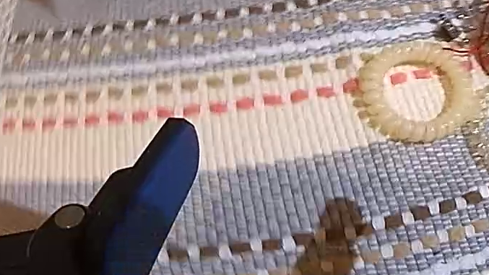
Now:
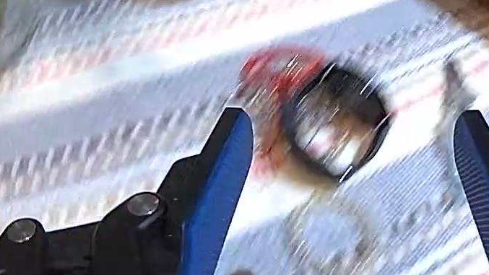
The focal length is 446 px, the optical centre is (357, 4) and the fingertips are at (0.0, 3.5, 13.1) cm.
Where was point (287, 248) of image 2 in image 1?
[470, 160]
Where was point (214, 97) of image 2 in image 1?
out of view
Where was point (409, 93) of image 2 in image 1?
out of view
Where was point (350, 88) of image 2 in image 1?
out of view
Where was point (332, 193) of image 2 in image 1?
out of view
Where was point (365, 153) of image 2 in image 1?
out of view
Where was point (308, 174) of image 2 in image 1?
out of view
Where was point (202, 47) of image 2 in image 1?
out of view
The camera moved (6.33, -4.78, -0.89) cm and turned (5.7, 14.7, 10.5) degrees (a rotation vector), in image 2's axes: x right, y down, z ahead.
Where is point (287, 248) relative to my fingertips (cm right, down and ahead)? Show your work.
Same point in image 1: (470, 160)
Lens distortion: too large to triangulate
Depth: about 21.1 cm
Right of the camera: about -3.8 cm
Down from the camera: about 13.1 cm
From the fingertips = (right, down, depth) - fingertips = (-3.8, 13.1, 21.1) - (0.0, 3.5, 13.1) = (-3.8, 9.6, 8.0) cm
Between the fingers? no
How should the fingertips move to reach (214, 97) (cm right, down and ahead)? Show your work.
Same point in image 1: out of view, so can't triangulate
Depth: about 27.6 cm
Right of the camera: about -9.4 cm
Down from the camera: about 6.1 cm
From the fingertips = (right, down, depth) - fingertips = (-9.4, 6.1, 27.6) - (0.0, 3.5, 13.1) = (-9.4, 2.6, 14.5) cm
Between the fingers? no
